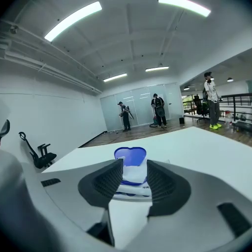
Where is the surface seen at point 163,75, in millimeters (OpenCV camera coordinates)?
(2252, -3090, 3680)

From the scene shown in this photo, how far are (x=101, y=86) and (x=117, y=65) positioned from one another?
6.221 feet

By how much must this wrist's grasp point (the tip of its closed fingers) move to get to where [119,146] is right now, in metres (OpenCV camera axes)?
(-0.045, 0.073, 0.327)

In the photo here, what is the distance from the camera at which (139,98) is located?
167.22 inches

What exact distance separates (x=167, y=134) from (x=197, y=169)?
0.994 ft

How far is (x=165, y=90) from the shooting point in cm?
385.3

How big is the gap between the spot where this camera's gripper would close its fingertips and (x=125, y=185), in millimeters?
83

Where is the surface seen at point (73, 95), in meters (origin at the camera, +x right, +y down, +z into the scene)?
(-2.347, -1.323, 2.806)

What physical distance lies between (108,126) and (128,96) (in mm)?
2309

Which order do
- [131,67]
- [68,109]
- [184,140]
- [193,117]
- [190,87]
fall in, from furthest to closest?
[190,87] → [131,67] → [193,117] → [68,109] → [184,140]

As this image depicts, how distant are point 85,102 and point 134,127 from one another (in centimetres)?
301.7

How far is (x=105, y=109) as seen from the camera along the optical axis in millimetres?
4759

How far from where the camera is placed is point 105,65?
3.127m

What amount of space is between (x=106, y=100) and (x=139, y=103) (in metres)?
2.153

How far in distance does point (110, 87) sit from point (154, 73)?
2.925m

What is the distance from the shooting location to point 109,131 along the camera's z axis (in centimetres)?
495.7

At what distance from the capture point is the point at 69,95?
2625 millimetres

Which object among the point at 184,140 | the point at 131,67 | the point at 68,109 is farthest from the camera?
the point at 131,67

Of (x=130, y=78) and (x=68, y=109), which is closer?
(x=68, y=109)

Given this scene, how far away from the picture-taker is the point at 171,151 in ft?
0.820

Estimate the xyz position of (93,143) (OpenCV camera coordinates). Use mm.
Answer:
(-1384, 734, 3007)

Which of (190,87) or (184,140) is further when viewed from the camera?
(190,87)

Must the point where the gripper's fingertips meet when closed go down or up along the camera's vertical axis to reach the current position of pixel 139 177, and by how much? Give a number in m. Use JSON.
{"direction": "down", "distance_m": 0.068}

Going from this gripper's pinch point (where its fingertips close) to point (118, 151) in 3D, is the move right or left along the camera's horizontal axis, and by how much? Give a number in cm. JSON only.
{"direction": "left", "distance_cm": 3.0}

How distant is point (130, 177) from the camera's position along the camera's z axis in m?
0.153

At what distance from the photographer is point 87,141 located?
10.490 ft

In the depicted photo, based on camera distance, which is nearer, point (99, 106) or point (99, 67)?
point (99, 67)
